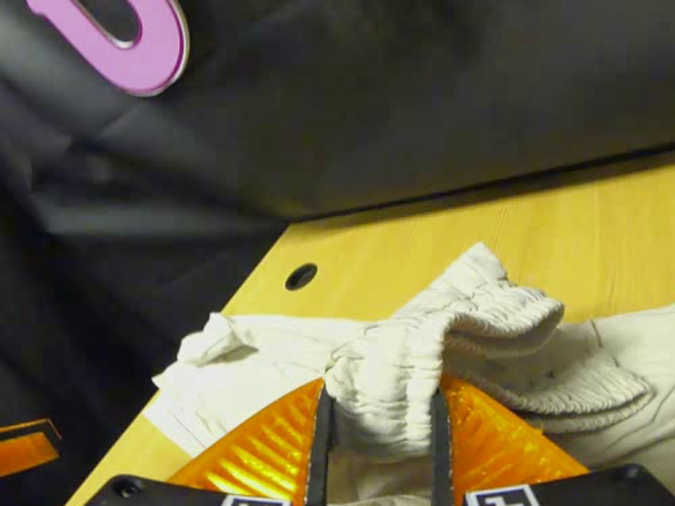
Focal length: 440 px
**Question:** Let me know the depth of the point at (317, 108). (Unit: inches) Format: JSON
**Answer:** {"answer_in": 17.0}

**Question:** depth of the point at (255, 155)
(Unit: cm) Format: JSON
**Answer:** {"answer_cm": 51.8}

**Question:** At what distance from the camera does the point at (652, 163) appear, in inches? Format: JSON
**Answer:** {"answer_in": 13.5}

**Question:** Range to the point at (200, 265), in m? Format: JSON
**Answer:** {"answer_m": 0.742}

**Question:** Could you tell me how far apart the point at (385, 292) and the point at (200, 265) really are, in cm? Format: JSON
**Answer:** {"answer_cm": 40.4}

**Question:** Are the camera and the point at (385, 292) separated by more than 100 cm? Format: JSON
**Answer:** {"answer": false}

